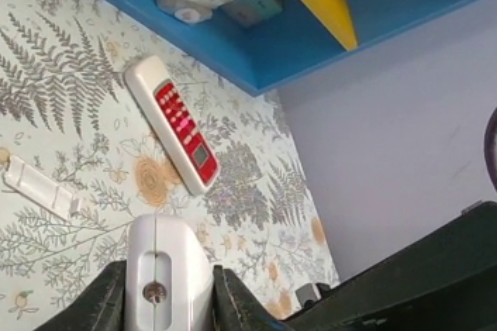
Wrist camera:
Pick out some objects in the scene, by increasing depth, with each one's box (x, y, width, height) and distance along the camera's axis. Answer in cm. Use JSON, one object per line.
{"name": "small white plastic object", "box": [3, 155, 80, 66], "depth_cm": 36.0}
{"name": "small white plastic object", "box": [124, 55, 96, 141], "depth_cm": 48.8}

